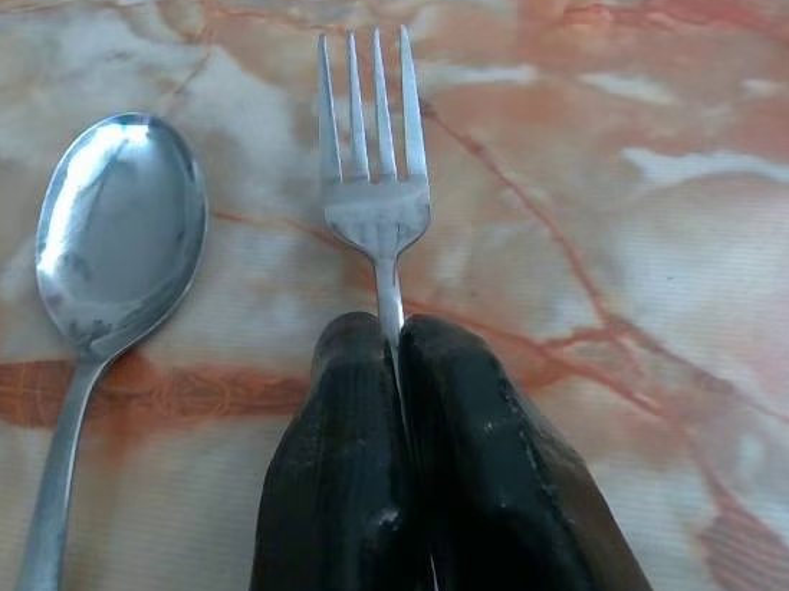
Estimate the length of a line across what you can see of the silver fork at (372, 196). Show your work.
Real size ≈ 2.5 cm
Edges: (324, 201), (428, 191)
Size in pixels = sqrt((428 - 324)^2 + (201 - 191)^2) = 104 px
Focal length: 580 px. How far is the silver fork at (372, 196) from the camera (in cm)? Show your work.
Distance = focal length * real size / size in pixels = 580 * 2.5 / 104 = 13.9 cm
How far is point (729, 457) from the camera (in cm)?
10.4
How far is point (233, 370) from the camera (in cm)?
12.5
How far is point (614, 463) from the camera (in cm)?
10.5
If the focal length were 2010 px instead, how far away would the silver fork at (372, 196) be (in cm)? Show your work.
Distance = focal length * real size / size in pixels = 2010 * 2.5 / 104 = 48.3 cm
